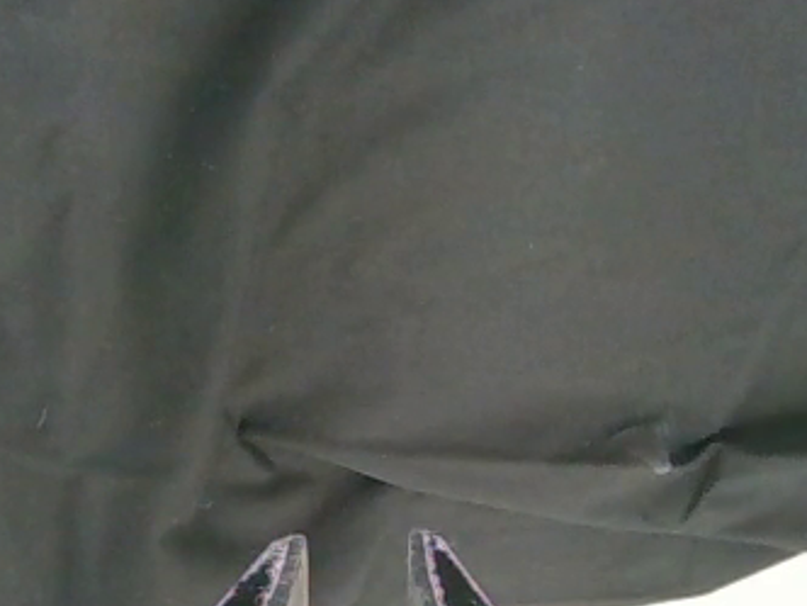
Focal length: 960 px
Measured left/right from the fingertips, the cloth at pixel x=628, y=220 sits 9.3 cm to the right.
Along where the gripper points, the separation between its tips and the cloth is 18.3 cm.
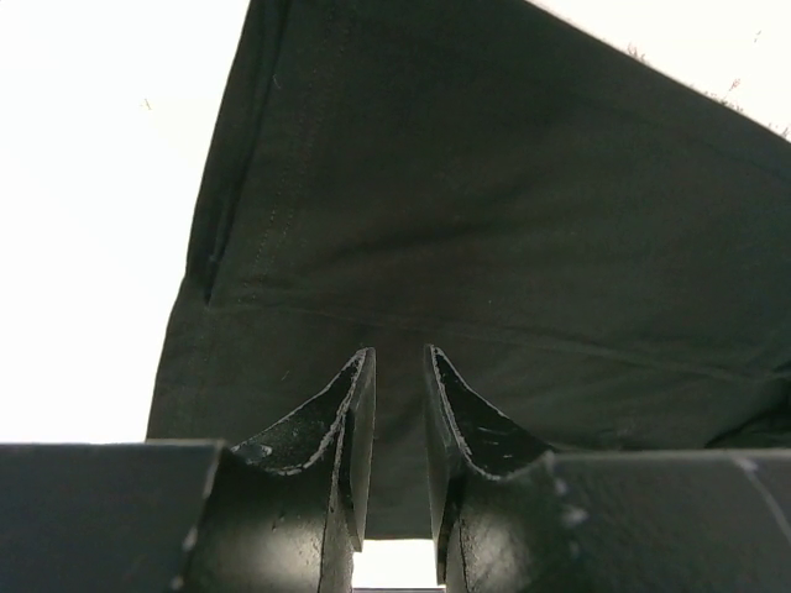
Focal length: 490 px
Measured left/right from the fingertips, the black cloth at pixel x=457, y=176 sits 2.6 cm to the right.
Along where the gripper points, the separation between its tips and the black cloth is 9.4 cm.
